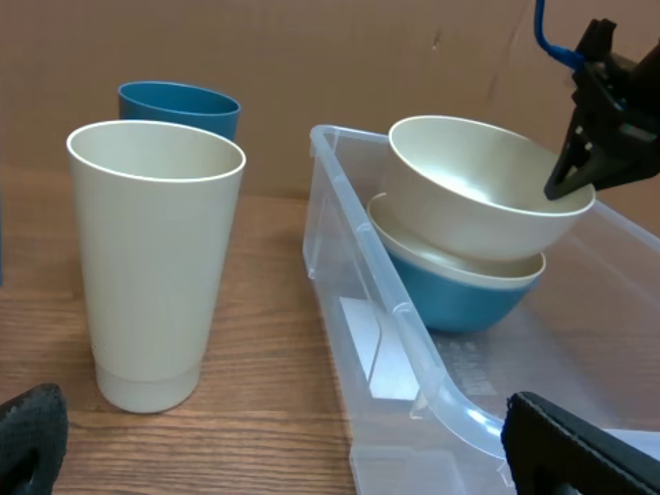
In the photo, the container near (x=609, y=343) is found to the right of the gripper.
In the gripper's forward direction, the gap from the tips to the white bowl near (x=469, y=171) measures 35 centimeters.
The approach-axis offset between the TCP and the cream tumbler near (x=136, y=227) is 12 centimeters.
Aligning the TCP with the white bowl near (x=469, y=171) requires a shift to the right.
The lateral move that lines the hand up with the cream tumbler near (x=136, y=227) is 7 centimeters to the left.
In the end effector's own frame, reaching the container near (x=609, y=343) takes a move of 28 centimeters to the right, 17 centimeters down and 24 centimeters forward.
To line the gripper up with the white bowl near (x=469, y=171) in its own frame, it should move 18 centimeters to the right and 5 centimeters down.
